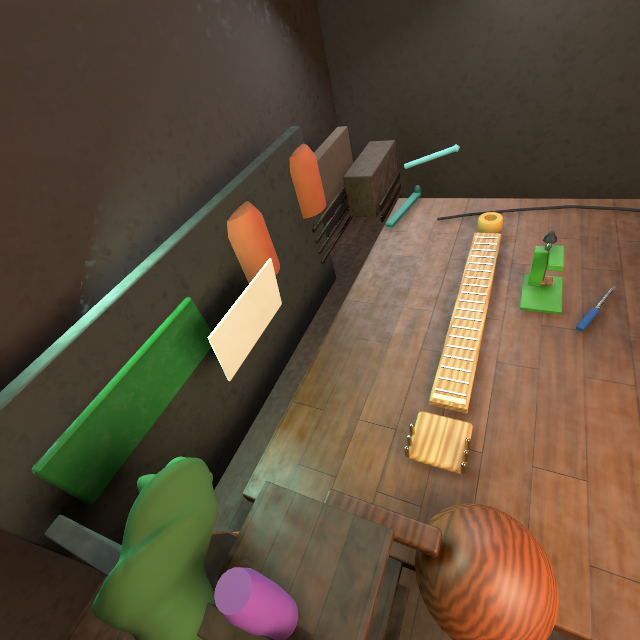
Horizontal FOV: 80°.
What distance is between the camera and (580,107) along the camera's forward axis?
272.6 cm

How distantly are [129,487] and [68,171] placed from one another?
48.36 inches

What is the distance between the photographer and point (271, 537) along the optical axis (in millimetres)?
902

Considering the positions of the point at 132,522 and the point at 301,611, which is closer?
the point at 132,522

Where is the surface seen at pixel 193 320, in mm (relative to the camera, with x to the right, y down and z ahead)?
(-492, 2, 1478)

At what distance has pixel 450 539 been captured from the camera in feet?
3.001

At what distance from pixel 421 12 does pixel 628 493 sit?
313.9cm

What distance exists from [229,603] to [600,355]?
140.8 centimetres

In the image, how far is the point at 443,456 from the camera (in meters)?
1.197

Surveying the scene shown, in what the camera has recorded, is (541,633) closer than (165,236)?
Yes

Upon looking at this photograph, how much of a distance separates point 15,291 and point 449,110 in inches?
124.60

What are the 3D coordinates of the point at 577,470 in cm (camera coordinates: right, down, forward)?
(75.4, 44.1, 111.4)

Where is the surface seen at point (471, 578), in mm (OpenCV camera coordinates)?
(335, 572, 841)

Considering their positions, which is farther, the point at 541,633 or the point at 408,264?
the point at 408,264

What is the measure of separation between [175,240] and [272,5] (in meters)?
2.048

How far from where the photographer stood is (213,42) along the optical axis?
2058 millimetres

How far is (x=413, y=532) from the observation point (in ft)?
2.976

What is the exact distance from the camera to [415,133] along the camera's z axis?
3.303 metres

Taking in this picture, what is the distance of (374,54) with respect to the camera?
300.2cm

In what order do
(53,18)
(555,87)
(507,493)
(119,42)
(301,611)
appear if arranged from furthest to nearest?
(555,87) > (119,42) > (53,18) > (507,493) > (301,611)

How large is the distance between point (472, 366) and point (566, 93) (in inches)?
98.69

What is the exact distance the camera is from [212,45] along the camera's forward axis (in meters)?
2.055

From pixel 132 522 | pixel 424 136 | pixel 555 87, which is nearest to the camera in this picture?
pixel 132 522
